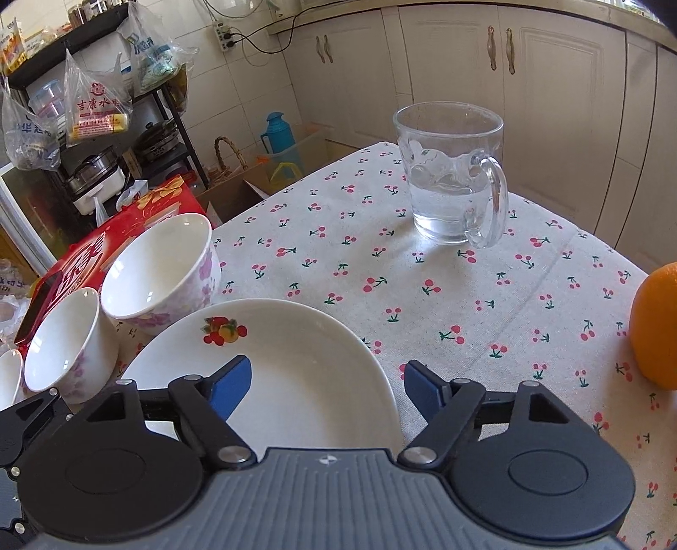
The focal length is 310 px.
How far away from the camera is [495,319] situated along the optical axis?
184 mm

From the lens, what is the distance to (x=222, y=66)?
1222 millimetres

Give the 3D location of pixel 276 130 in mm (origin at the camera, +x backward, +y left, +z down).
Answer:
(-1388, 254, -786)

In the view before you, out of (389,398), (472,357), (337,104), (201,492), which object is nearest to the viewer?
(201,492)

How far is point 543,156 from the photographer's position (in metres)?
0.71

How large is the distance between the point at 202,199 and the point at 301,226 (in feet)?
2.52

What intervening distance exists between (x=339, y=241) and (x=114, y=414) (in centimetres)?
22.3

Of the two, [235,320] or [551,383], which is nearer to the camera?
[551,383]

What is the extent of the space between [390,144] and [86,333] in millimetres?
419

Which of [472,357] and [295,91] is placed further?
[295,91]

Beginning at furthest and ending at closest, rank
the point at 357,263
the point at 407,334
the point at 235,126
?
the point at 235,126 > the point at 357,263 > the point at 407,334

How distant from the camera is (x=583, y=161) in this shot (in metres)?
0.60

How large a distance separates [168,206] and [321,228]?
33.6 centimetres

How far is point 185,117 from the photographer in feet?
4.20

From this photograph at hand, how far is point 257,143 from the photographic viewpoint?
5.094 ft

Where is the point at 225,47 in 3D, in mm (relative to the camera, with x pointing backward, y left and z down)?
(-1140, 499, -1187)

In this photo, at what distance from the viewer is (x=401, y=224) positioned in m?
0.27

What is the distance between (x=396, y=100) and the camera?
3.441 feet

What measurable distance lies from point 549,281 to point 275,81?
1734 mm

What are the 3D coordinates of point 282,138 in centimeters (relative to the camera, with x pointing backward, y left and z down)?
(-142.1, 22.7, -74.9)

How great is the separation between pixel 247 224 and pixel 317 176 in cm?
10.5

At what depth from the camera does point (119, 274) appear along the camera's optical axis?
23.1 centimetres

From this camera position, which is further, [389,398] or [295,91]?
[295,91]
